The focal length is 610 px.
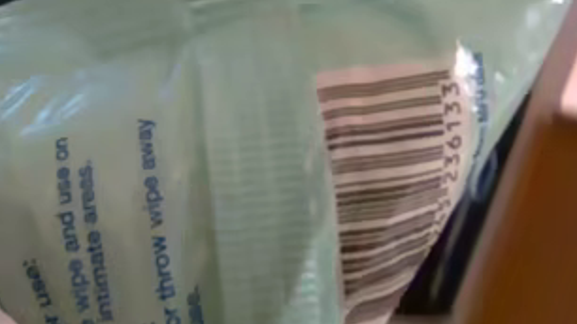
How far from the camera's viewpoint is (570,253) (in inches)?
39.29

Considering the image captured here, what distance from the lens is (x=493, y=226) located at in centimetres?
106.8

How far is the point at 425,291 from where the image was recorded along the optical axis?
99.7 cm

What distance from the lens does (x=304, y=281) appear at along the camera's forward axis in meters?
0.070

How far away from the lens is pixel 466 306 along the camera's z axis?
1.080 metres
